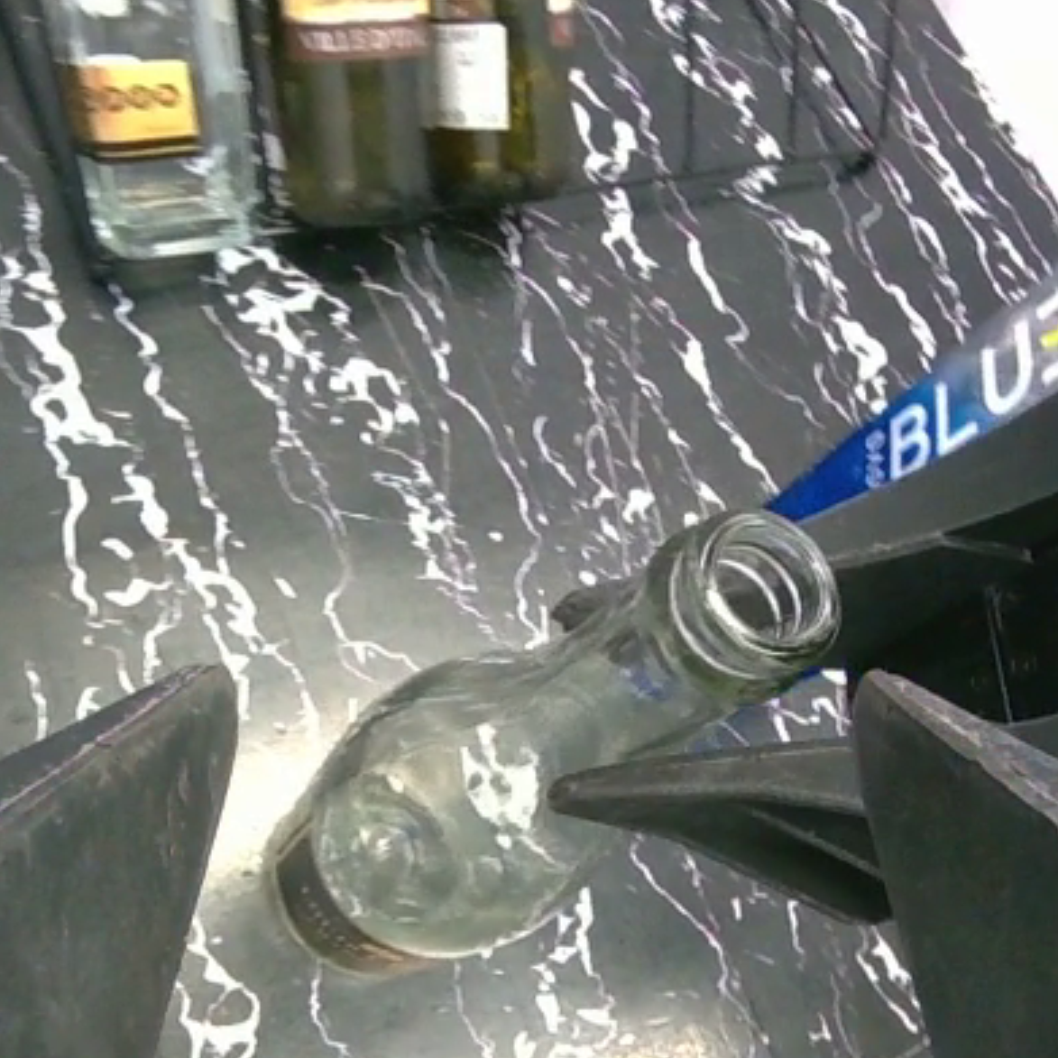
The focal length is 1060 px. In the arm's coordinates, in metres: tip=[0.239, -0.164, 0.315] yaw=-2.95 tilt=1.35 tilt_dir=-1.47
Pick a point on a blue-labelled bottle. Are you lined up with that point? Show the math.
Blue-labelled bottle: pixel (1010, 382)
Where the gripper would land if lowered vertically: (250, 938)
Gap right in the picture ≈ 0.183 m
Gap up in the picture ≈ 0.150 m
Picture right, in the arm's axes = (cos(yaw), sin(yaw)) = (cos(-2.95), sin(-2.95)) = (-0.982, -0.190)
Picture up, in the arm's axes = (-sin(yaw), cos(yaw)) = (0.190, -0.982)
Move = gap right × picture right + gap up × picture up = 0.183 × (-0.982, -0.190) + 0.150 × (0.190, -0.982) = (-0.151, -0.182) m
New position = tip + move = (0.239, -0.164) + (-0.151, -0.182) = (0.088, -0.346) m
Length of the move = √((-0.151)² + (-0.182)²) = 0.236 m
Lined up (within 0.02 m)? 0.236 ≥ 0.02, so no
